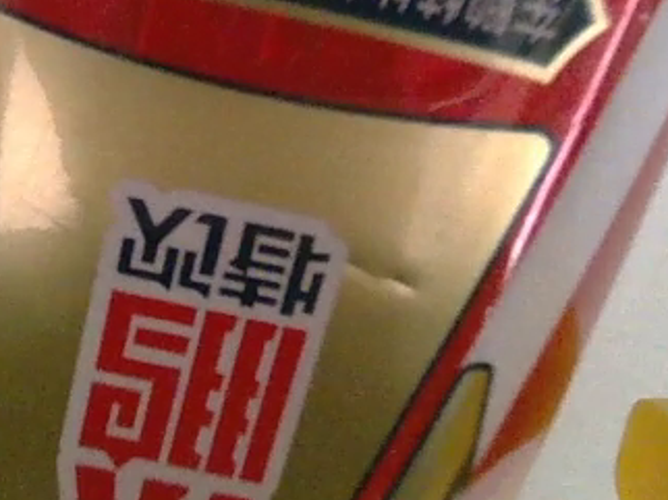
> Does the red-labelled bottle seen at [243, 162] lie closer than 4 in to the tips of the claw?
yes
